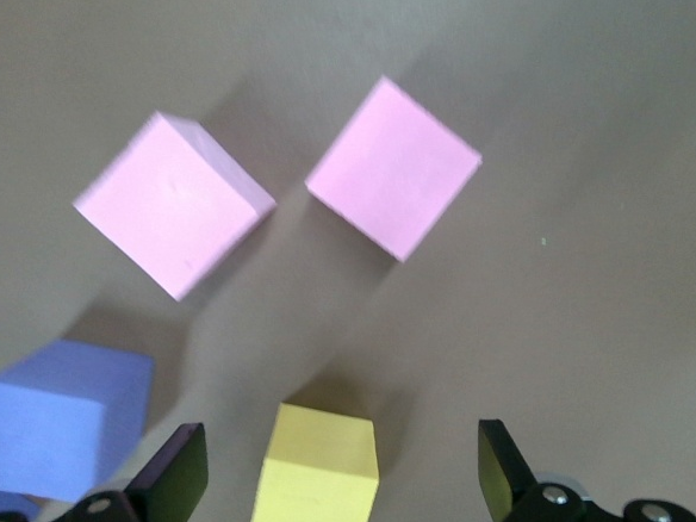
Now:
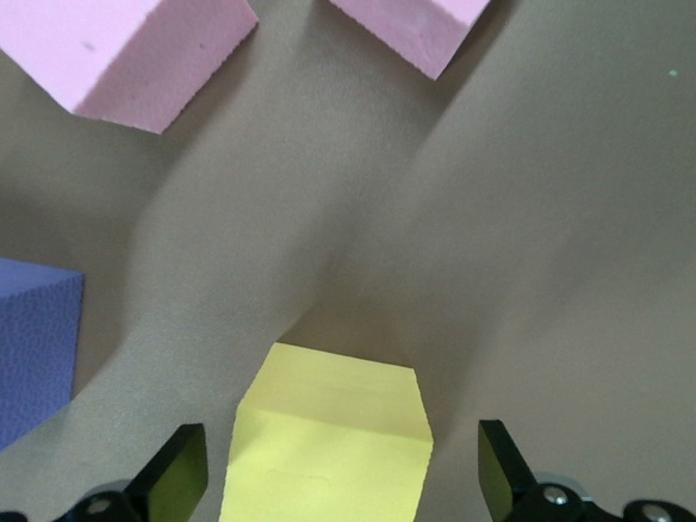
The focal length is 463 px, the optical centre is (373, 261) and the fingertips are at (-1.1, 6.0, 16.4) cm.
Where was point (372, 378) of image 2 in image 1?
[345, 431]
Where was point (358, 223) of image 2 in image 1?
[338, 328]
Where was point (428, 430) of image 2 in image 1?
[376, 471]
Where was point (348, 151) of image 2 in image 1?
[333, 284]
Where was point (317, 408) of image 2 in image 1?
[312, 458]
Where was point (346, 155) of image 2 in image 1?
[331, 286]
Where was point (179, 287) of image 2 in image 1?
[218, 367]
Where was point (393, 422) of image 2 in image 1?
[356, 465]
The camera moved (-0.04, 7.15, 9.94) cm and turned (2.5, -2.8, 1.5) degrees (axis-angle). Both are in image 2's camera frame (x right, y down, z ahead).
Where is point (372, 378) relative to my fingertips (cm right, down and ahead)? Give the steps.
Match in image 1: (345, 431)
Lens distortion: small
With the camera's turn undone = (345, 431) rotated by (-2.5, 2.8, -1.5) degrees = (372, 454)
Shift in y = 454 − 378 = 76 px
Pixels from centre = 454 − 261 = 193 px
Depth = (focal length × move down − pixels from centre × move ahead) / shift = (463 × 7.15 − 193 × 9.94) / 76 = (3310.45 − 1918.42) / 76 = 1392.03 / 76 = 18.3 cm
Right of the camera = (x − centre x) × depth / focal length = (372 − 373) × 18.3 / 463 = 0.0 cm
Down from the camera = (y − centre y) × depth / focal length = (378 − 261) × 18.3 / 463 = 4.6 cm
From the fingertips = (right, down, depth) − fingertips = (0.0, 4.6, 18.3) − (-1.1, 6.0, 16.4) = (1.1, -1.4, 1.9) cm
Between the fingers? no
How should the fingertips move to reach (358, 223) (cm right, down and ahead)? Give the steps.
Match in image 1: (338, 328)
Lens distortion: small
With the camera's turn undone = (338, 328) rotated by (-2.5, 2.8, -1.5) degrees = (363, 349)
Shift in y = 349 − 223 = 126 px
Pixels from centre = 349 − 261 = 88 px
Depth = (focal length × move down − pixels from centre × move ahead) / shift = (463 × 7.15 − 88 × 9.94) / 126 = (3310.45 − 874.72) / 126 = 2435.73 / 126 = 19.3 cm
Right of the camera = (x − centre x) × depth / focal length = (358 − 373) × 19.3 / 463 = -0.6 cm
Down from the camera = (y − centre y) × depth / focal length = (223 − 261) × 19.3 / 463 = -1.6 cm
From the fingertips = (right, down, depth) − fingertips = (-0.6, -1.6, 19.3) − (-1.1, 6.0, 16.4) = (0.5, -7.6, 2.9) cm
Between the fingers? no
